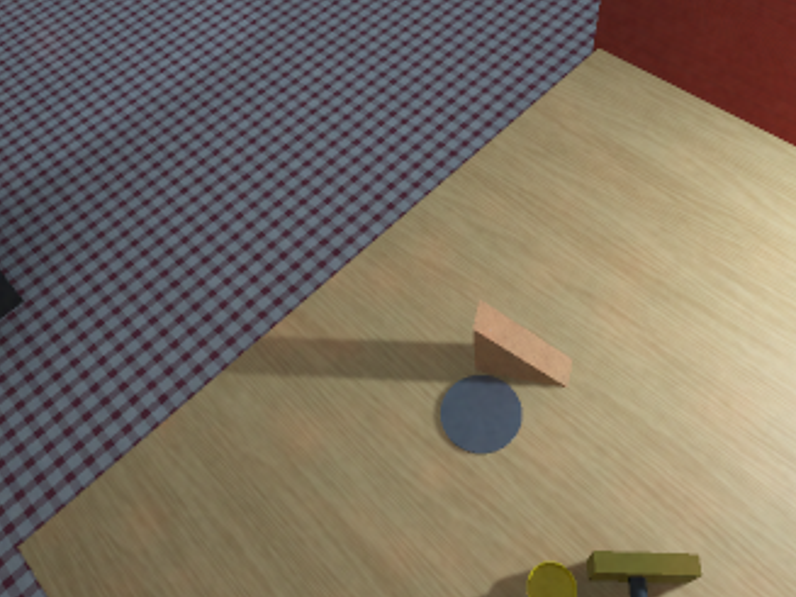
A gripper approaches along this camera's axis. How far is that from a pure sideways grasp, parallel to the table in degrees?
59
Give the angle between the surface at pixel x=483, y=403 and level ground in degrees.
0
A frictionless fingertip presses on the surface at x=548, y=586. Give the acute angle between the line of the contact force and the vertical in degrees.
0
